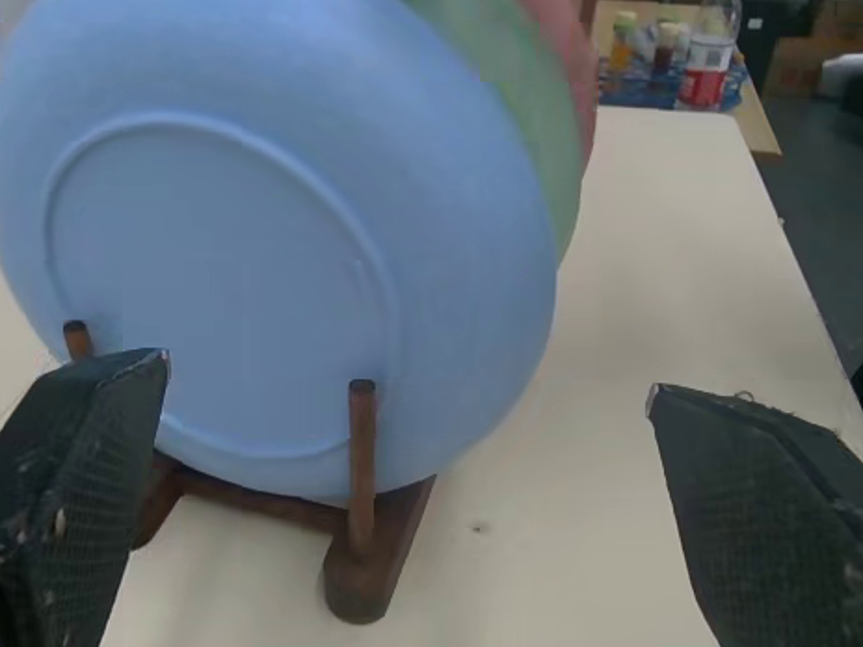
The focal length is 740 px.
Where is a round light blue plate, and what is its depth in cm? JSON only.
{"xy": [268, 222], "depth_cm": 17.0}
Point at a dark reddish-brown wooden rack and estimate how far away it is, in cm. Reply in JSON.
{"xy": [371, 545], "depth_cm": 23.2}
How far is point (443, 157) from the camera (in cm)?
15.9
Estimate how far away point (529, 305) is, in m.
0.183
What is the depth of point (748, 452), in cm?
7.9
